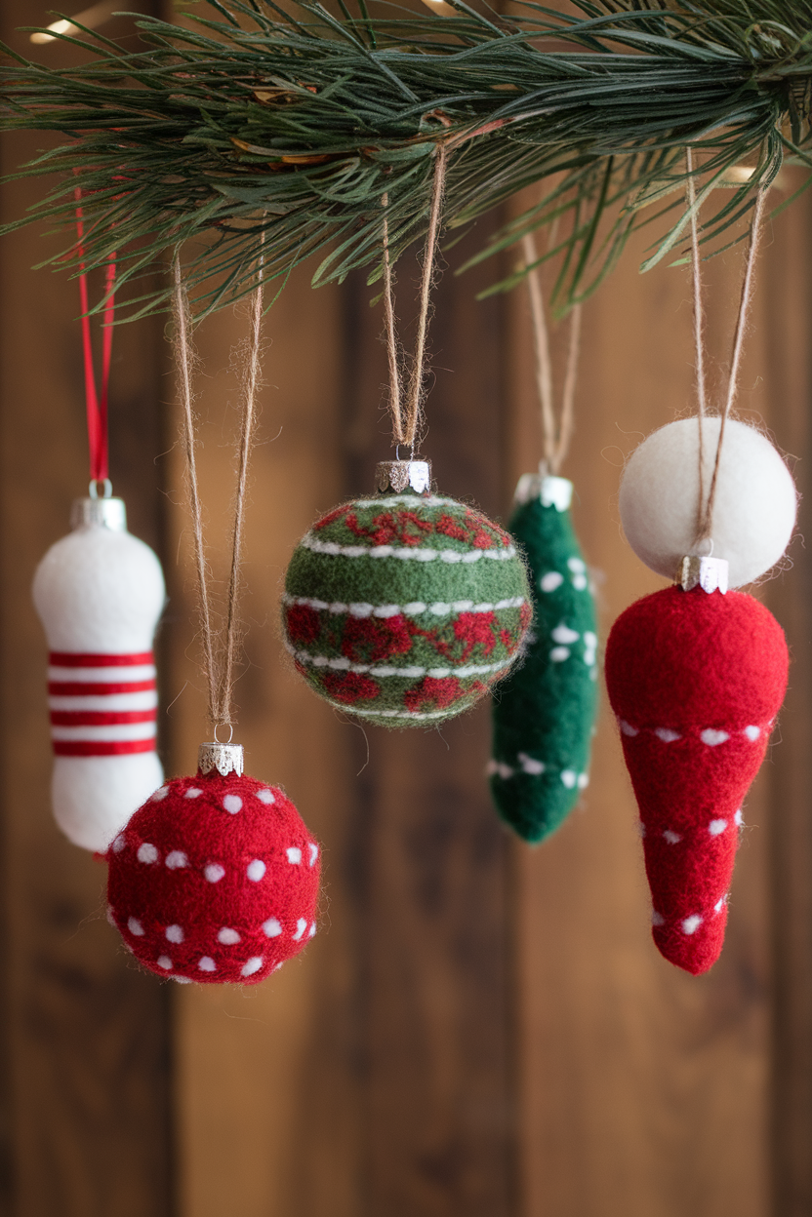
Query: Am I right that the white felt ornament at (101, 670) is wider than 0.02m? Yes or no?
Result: Yes
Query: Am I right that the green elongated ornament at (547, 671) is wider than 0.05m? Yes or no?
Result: No
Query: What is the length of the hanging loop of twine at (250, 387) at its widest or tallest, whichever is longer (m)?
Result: I'd say 0.122m.
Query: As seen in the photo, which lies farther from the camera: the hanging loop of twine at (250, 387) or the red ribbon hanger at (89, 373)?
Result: I'd go with the red ribbon hanger.
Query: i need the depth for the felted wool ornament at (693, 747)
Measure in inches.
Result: Approximately 15.8in.
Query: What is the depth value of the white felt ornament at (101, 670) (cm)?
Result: Its depth is about 50.2cm.
